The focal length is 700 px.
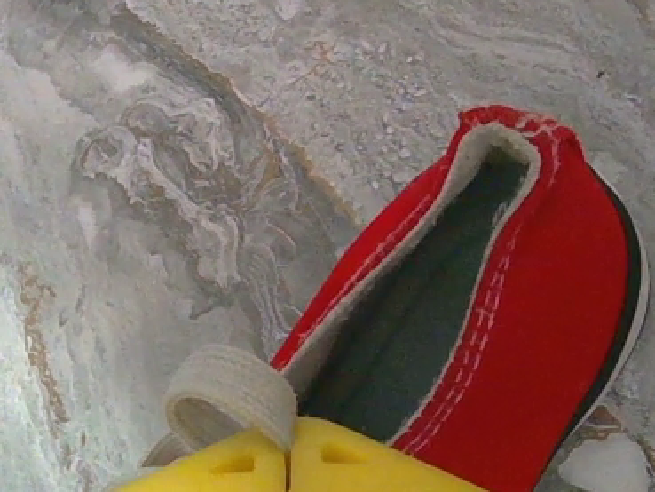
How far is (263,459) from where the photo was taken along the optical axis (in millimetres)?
82

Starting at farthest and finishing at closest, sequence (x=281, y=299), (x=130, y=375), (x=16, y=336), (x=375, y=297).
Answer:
(x=16, y=336), (x=130, y=375), (x=281, y=299), (x=375, y=297)

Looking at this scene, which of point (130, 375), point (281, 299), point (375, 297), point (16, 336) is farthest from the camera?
point (16, 336)

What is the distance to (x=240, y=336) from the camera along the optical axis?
0.229 m

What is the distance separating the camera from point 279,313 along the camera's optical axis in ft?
0.734

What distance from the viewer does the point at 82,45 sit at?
296mm

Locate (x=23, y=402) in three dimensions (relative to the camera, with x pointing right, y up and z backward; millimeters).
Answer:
(-119, -61, -268)

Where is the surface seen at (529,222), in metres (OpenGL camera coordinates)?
(0.036, 0.004, -0.126)

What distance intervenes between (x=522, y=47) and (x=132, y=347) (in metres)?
0.165

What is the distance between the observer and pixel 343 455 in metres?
0.084

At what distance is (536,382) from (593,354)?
0.015 metres

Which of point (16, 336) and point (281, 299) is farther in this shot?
point (16, 336)

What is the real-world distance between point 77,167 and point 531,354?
0.698ft

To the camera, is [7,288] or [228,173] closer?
[228,173]

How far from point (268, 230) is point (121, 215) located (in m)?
0.068

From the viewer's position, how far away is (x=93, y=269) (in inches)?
10.44

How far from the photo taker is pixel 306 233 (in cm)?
22.5

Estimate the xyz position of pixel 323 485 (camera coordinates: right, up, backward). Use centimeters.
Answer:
(-0.1, -2.5, -7.6)

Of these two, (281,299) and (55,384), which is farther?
(55,384)

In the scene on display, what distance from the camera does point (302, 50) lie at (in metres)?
0.241

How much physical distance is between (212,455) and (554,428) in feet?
0.272

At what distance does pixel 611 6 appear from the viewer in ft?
0.641

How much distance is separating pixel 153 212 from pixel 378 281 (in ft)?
0.511
